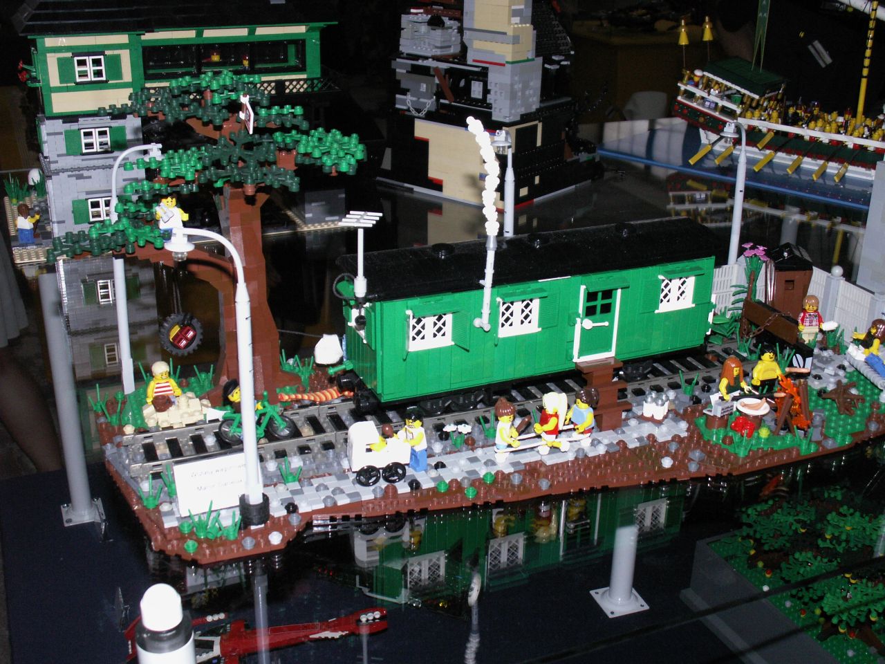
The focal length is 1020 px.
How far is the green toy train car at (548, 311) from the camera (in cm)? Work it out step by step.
Edge pixels: (345, 335), (712, 280)
Actual span ≈ 26.8 cm
Span in pixels = √((712 - 345)² + (335 - 280)²) = 371 px
Depth = focal length × actual span / span in pixels = 1020 × 26.8 / 371 = 73.7 cm
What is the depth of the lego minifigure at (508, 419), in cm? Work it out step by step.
Edge pixels: (502, 396), (508, 449)
Actual span ≈ 3.5 cm
Span in pixels = √((508 - 502)² + (449 - 396)²) = 53 px
Depth = focal length × actual span / span in pixels = 1020 × 3.5 / 53 = 67.4 cm
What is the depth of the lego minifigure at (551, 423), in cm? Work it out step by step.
Edge pixels: (546, 393), (547, 453)
Actual span ≈ 4.0 cm
Span in pixels = √((547 - 546)² + (453 - 393)²) = 60 px
Depth = focal length × actual span / span in pixels = 1020 × 4.0 / 60 = 68.0 cm
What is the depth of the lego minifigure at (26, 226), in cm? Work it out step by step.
Edge pixels: (27, 204), (22, 245)
Actual span ≈ 4.3 cm
Span in pixels = √((27 - 22)² + (245 - 204)²) = 41 px
Depth = focal length × actual span / span in pixels = 1020 × 4.3 / 41 = 107.0 cm
